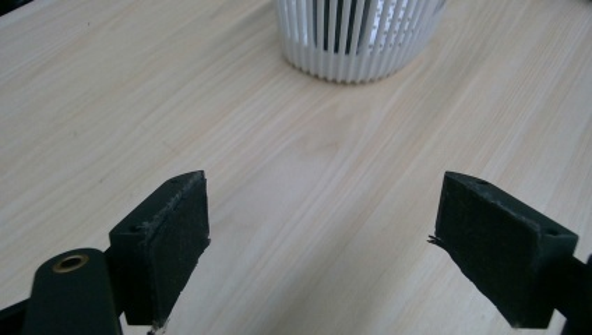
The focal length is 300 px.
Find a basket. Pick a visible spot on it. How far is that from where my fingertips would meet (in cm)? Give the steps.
Where the fingertips would meet: pixel (321, 187), depth ~ 11.4 cm
Basket: pixel (356, 38), depth ~ 20.1 cm
Ahead = object depth - fingertip depth = 20.1 - 11.4 = 8.7 cm
Right of the fingertips ~ 3.1 cm
Down from the fingertips ~ -9.3 cm
Straight-line distance = sqrt(ahead**2 + right**2 + down**2) = sqrt(8.7**2 + 3.1**2 + (-9.3)**2) = 13.1 cm
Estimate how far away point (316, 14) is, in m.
0.20
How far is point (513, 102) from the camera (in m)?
0.23
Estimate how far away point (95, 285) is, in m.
0.06
